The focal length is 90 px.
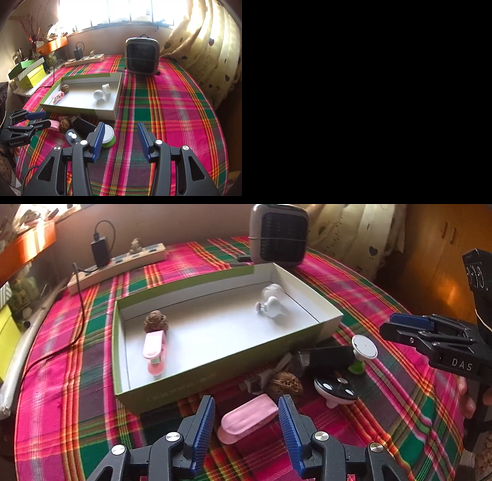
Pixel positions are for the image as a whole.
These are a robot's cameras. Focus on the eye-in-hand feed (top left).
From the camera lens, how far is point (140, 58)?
0.891 ft

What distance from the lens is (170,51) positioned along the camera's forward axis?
426 millimetres

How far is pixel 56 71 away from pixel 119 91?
53.2cm

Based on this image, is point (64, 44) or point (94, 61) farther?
point (64, 44)

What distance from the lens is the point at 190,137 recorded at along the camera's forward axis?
0.471 ft

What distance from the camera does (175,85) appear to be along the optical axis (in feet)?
0.884

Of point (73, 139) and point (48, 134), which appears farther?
point (48, 134)

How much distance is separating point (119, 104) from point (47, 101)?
24.0 centimetres

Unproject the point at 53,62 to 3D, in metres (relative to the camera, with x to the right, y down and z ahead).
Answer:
(-0.501, -0.289, 0.516)

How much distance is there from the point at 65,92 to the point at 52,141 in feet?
0.560

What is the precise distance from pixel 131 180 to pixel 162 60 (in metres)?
0.533

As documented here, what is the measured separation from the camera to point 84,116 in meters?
0.198

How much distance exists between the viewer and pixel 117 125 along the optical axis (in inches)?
7.36

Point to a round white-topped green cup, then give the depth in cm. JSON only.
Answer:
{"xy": [108, 136], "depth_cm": 13.8}

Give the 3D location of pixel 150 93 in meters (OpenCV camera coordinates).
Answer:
(0.084, -0.020, 0.248)

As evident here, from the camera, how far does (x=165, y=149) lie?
65 mm

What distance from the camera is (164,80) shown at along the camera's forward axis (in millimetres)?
292

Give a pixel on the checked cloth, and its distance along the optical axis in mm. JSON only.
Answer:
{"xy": [166, 105], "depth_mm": 212}

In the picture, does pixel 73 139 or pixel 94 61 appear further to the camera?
pixel 94 61
